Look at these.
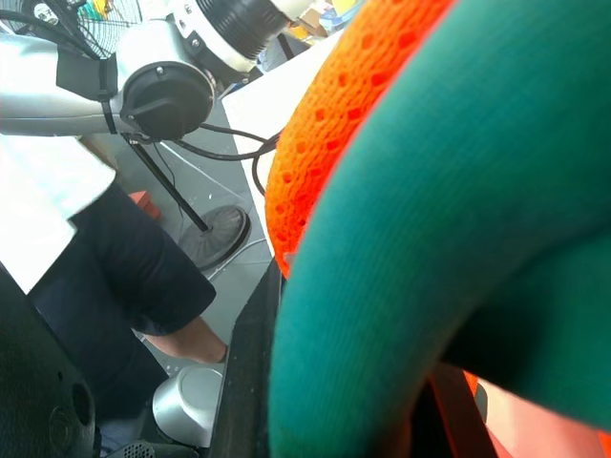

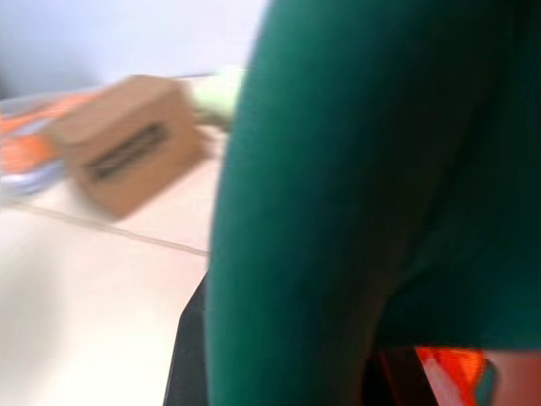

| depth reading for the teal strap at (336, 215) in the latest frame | 2.1 inches. |
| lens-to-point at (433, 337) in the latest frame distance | 2.6 inches. |
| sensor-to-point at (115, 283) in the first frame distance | 24.4 inches. |
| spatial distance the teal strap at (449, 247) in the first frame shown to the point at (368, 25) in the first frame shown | 1.5 inches. |
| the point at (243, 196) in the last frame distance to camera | 2.2 inches. |
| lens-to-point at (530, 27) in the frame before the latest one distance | 1.7 inches. |
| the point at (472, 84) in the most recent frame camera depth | 2.1 inches. |
